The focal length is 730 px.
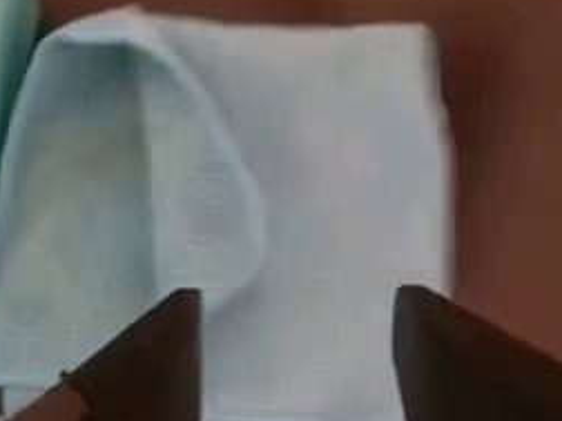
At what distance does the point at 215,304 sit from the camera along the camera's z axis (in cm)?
24.6

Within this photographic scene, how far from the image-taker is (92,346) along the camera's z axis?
0.806 ft

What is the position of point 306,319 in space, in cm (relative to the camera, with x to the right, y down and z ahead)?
(0.8, 3.7, 24.9)

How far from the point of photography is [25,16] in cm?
26.1

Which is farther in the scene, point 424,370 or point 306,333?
point 306,333

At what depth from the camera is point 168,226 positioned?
256mm

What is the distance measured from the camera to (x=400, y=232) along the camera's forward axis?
0.258 m

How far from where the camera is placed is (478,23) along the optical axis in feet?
0.929

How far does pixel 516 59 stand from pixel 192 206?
0.134 metres

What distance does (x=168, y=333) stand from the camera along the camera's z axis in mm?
86

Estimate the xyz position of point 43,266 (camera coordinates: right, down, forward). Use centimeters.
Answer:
(-8.5, 2.0, 25.3)

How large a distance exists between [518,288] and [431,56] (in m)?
0.091

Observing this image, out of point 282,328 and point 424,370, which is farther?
point 282,328

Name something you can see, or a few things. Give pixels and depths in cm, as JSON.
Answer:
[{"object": "folded turquoise towel", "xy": [246, 212], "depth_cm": 24.6}]

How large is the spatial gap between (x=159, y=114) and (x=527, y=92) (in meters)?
0.137

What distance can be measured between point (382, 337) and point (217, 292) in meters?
0.057

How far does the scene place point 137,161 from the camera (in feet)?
0.868
